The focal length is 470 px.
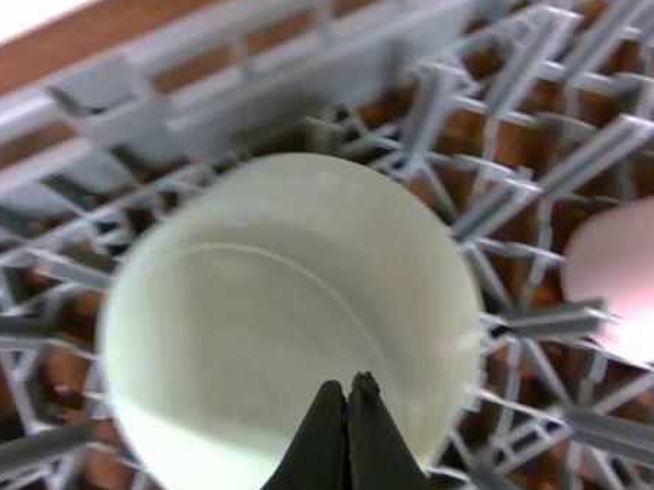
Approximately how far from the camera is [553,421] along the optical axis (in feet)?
0.715

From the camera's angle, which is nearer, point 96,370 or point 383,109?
point 96,370

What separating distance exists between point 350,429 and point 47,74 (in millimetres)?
302

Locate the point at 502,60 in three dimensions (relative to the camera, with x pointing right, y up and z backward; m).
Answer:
(0.102, 0.107, -0.270)

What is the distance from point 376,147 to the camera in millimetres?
251

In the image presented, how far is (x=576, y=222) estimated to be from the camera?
0.246 m

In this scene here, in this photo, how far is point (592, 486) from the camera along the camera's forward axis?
0.220 metres

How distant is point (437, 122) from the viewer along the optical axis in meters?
0.212

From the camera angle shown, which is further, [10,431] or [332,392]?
[10,431]

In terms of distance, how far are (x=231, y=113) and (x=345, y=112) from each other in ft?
0.218

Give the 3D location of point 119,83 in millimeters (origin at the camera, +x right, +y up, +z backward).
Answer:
(-79, 62, -181)

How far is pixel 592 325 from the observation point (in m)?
0.160

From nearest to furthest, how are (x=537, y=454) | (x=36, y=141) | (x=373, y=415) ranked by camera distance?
(x=373, y=415), (x=36, y=141), (x=537, y=454)

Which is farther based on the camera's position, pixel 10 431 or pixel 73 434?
pixel 10 431

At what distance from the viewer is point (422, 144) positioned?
0.231 m

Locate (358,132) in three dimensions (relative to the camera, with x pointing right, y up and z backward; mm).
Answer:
(17, 60, -252)

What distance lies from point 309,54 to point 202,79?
1.95 inches

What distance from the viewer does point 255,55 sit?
205 millimetres

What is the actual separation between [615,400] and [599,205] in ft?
0.320

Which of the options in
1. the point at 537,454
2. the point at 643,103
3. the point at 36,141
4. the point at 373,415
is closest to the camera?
the point at 373,415

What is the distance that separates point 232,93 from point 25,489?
21.3cm

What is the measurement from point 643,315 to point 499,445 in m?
0.086

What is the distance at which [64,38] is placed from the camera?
0.949 ft
